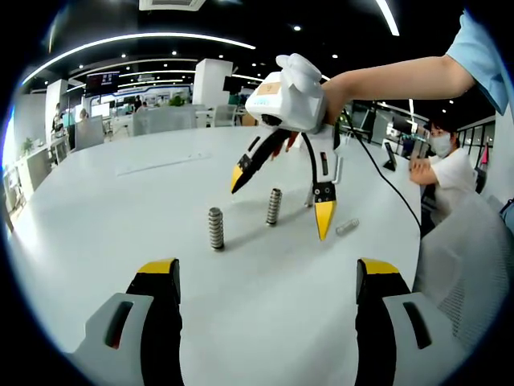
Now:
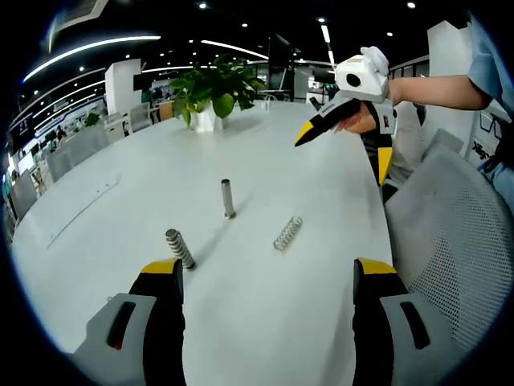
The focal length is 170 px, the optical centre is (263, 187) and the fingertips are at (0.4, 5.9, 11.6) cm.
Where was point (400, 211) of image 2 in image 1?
[432, 242]
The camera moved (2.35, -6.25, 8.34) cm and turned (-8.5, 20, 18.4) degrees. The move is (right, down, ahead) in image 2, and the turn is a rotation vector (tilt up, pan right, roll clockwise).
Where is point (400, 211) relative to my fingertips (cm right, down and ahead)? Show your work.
In image 1: (432, 242)
Lens distortion: too large to triangulate
Depth by eye ≈ 20.9 cm
Right of the camera ≈ 22.2 cm
Down from the camera ≈ 3.8 cm
From the fingertips = (right, down, depth) − fingertips = (22.2, 3.8, 20.9) − (0.4, 5.9, 11.6) = (21.8, -2.1, 9.3) cm
Would the fingertips close on that exact spot? no
